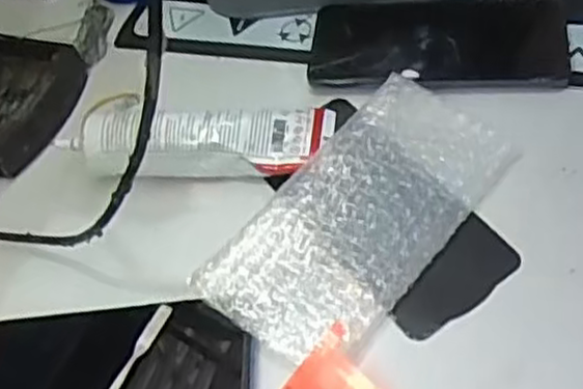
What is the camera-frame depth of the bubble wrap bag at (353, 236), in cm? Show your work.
Edges: (468, 117), (251, 336)
True size across the view ≈ 16.2 cm
Size in the image = √((468 − 251)² + (336 − 117)²) = 308 px
Focal length ≈ 790 px
Depth = focal length × true size / size in the image = 790 × 16.2 / 308 = 41.6 cm
